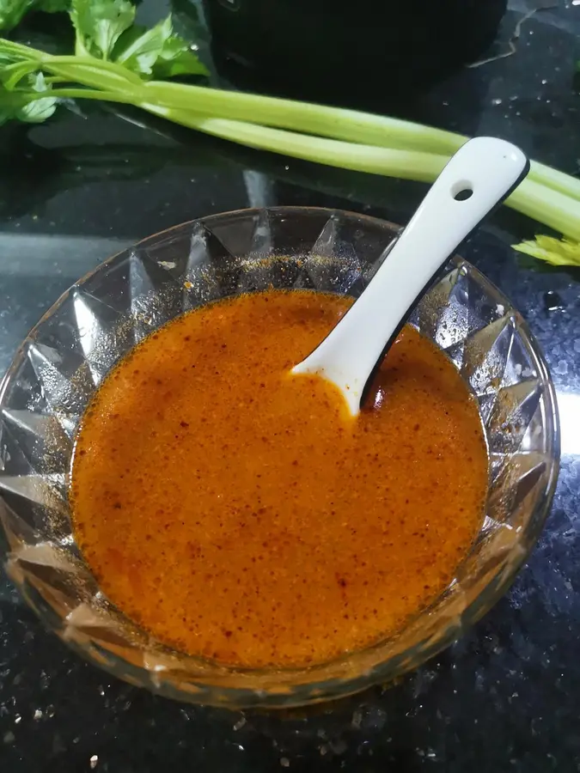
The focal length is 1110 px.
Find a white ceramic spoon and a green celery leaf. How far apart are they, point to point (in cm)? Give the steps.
White ceramic spoon: pixel (415, 263), depth: about 33.5 cm
Green celery leaf: pixel (156, 51), depth: about 42.1 cm
Difference in the image plane: about 12.6 cm
Depth difference = 42.1 - 33.5 = 8.6 cm
Straight-line distance = sqrt(difference in the image plane^2 + depth difference^2) = sqrt(12.6^2 + 8.6^2) = 15.3 cm
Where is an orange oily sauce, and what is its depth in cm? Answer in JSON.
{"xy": [274, 486], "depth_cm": 33.1}
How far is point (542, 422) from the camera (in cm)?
31.9
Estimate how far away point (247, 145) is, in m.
0.42
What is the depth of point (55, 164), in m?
0.43
